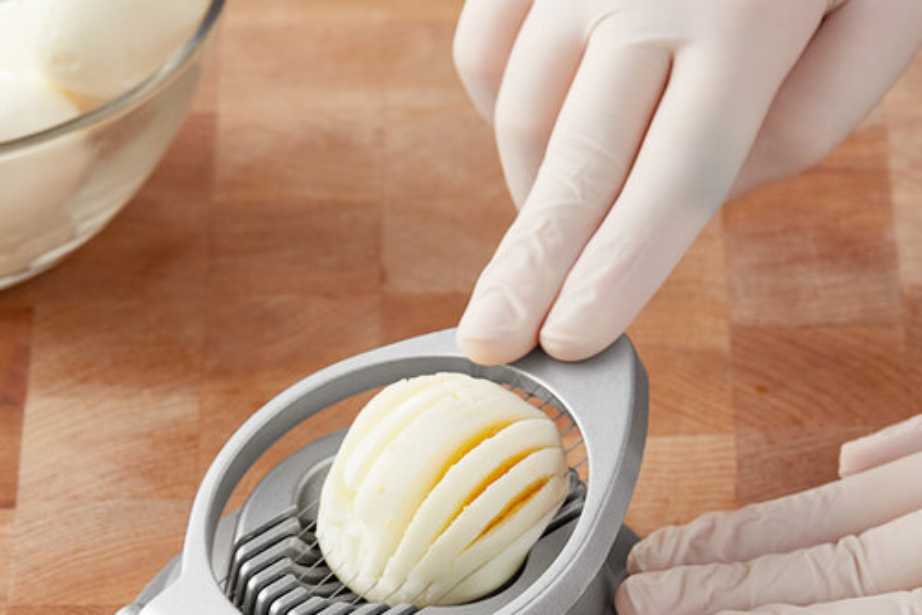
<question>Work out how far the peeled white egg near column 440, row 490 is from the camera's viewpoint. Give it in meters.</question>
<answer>Depth: 0.534 meters.</answer>
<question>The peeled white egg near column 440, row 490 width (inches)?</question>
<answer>Around 1.8 inches, I'd say.</answer>
